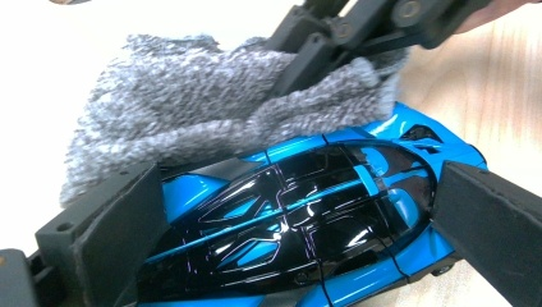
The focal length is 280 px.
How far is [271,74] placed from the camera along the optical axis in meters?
0.11

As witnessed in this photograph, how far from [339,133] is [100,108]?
0.09 meters

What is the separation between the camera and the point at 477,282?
10.6 cm

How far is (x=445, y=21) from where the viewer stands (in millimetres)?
82

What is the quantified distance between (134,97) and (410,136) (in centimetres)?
10.7

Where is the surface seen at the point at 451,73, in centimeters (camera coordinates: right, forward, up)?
(10.8, 16.5, 4.8)

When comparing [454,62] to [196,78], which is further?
[454,62]

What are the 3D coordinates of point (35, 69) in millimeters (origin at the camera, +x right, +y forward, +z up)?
(-143, 166, 51)

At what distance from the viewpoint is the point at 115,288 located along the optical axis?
6.0 centimetres

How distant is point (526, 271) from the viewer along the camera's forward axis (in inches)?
2.29

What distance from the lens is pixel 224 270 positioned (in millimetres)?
82

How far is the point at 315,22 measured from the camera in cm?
11.5

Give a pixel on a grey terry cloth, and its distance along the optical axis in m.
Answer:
(192, 109), 0.105 m

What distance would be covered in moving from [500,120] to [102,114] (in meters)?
0.19

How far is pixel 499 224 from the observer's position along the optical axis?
62 mm

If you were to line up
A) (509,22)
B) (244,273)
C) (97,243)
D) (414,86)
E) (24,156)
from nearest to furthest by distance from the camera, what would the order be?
1. (97,243)
2. (244,273)
3. (24,156)
4. (414,86)
5. (509,22)

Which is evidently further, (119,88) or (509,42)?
(509,42)

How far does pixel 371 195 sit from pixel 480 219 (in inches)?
1.23
